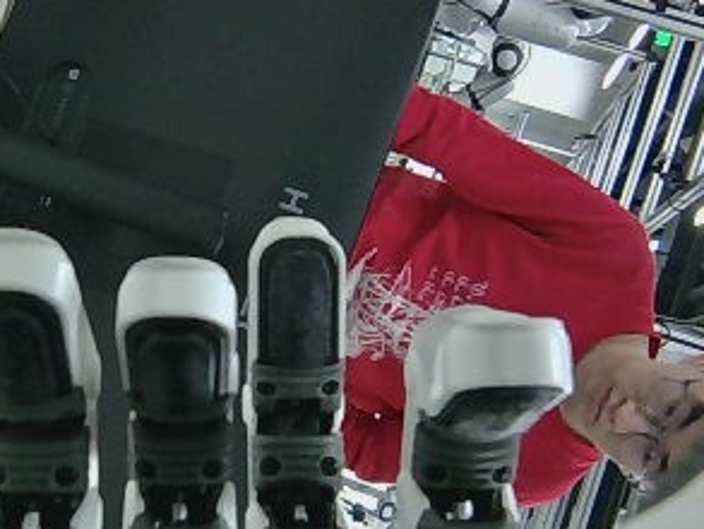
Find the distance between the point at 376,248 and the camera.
It's 133.9 centimetres away.

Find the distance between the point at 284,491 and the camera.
It's 20.5 centimetres away.

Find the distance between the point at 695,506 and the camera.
It's 10.3 centimetres away.

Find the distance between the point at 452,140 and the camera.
It's 128.3 centimetres away.

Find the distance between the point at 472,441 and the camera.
It's 18.2 centimetres away.

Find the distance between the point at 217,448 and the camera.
It's 19.8 centimetres away.

